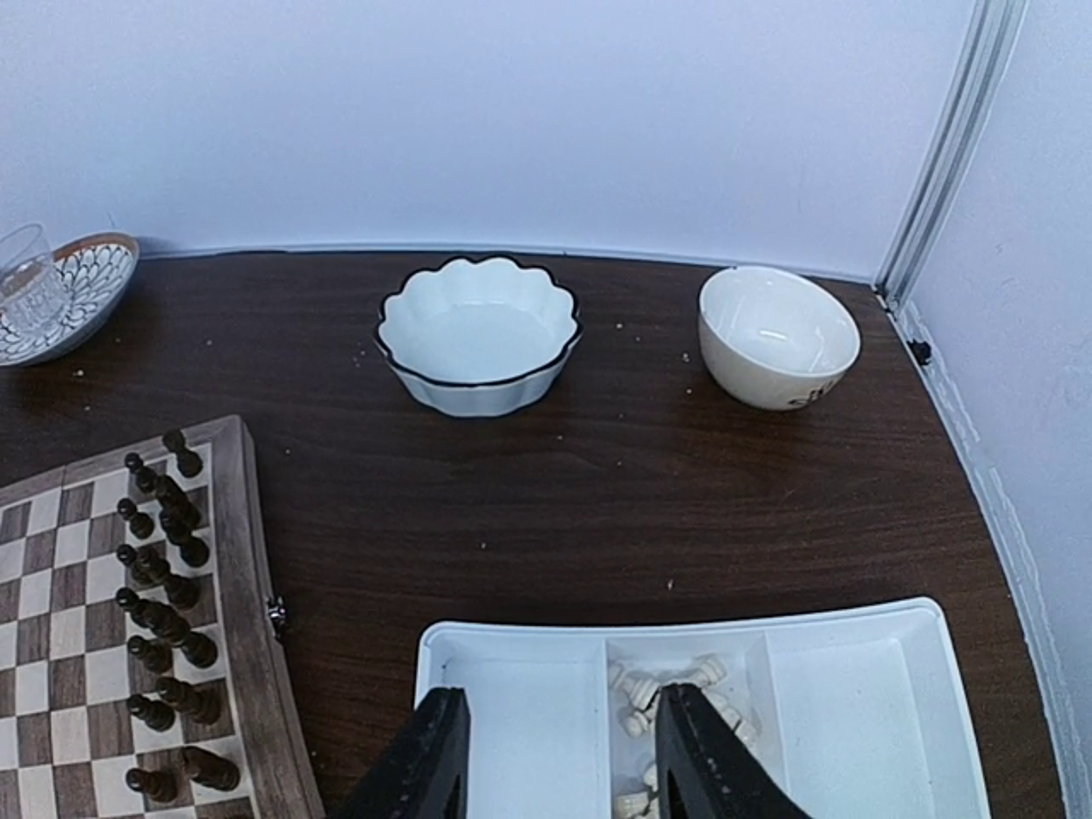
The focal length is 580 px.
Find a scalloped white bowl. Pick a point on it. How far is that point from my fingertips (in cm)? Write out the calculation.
Where the fingertips would meet: at (563, 715), depth: about 9.2 cm
Scalloped white bowl: at (478, 333), depth: about 42.8 cm
Forward = object depth - fingertip depth = 42.8 - 9.2 = 33.6 cm
Right of the fingertips: about -5.8 cm
Down from the fingertips: about -10.8 cm
Straight-line distance = sqrt(forward^2 + right^2 + down^2) = sqrt(33.6^2 + (-5.8)^2 + (-10.8)^2) = 35.8 cm
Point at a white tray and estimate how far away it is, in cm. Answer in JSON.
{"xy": [853, 698], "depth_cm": 25.7}
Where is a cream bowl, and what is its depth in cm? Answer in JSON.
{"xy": [775, 333], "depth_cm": 41.8}
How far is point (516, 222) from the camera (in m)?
0.533
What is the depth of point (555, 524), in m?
0.331
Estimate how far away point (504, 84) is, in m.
0.434
